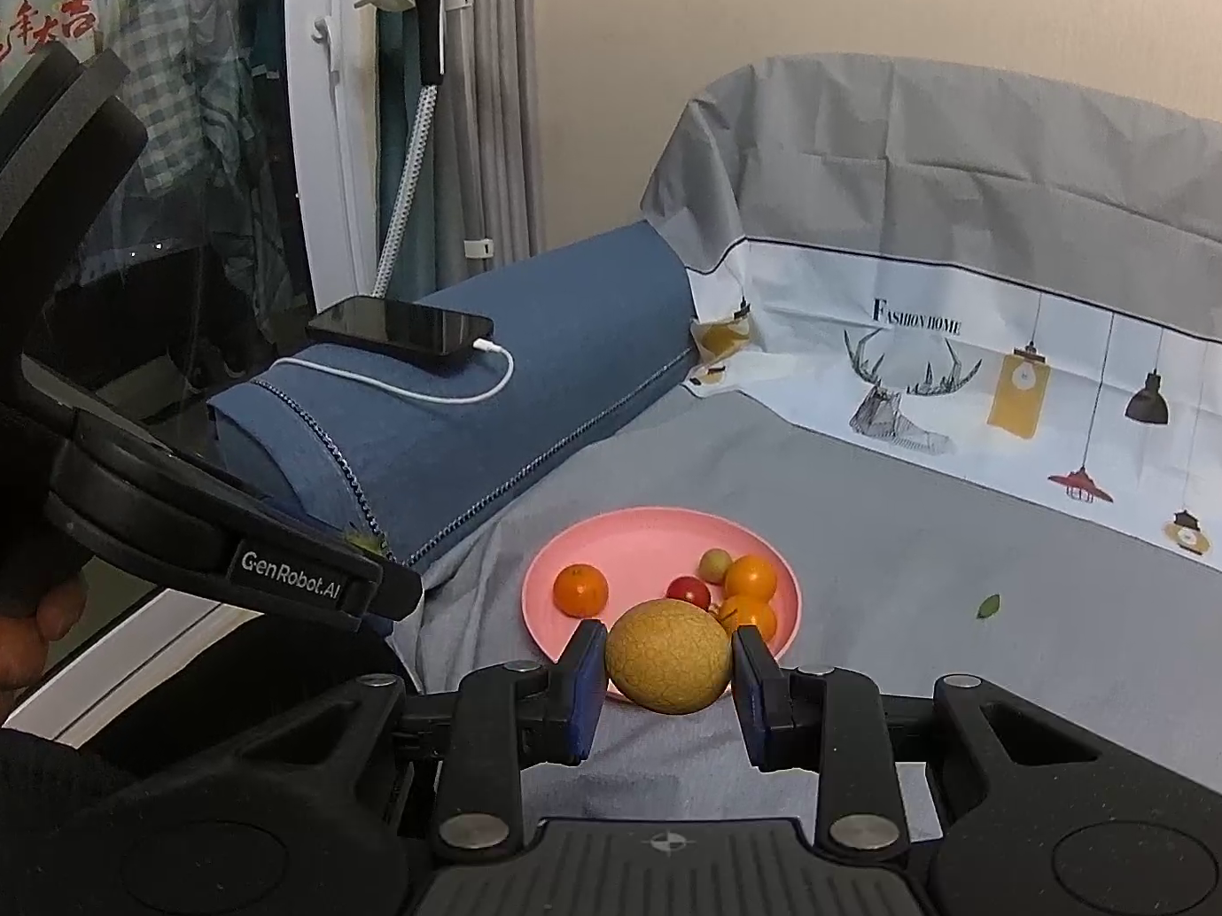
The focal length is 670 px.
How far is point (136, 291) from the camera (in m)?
1.20
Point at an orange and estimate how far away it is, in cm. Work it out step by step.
Location: (580, 587)
Endpoints: (553, 590), (608, 590)
Span in the image = 608 - 553 = 55 px
Real span ≈ 3.9 cm
Depth = focal length * real span / span in the image = 670 * 3.9 / 55 = 47.5 cm
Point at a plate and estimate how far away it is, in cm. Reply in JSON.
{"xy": [640, 547], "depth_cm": 53.0}
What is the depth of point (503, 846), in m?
0.06
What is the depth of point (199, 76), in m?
1.01
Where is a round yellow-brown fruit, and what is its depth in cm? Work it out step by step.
Location: (669, 655)
Endpoints: (668, 599), (668, 713)
Span in the image = 713 - 599 = 114 px
Real span ≈ 2.4 cm
Depth = focal length * real span / span in the image = 670 * 2.4 / 114 = 14.1 cm
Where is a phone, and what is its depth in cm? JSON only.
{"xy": [423, 336], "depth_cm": 49.2}
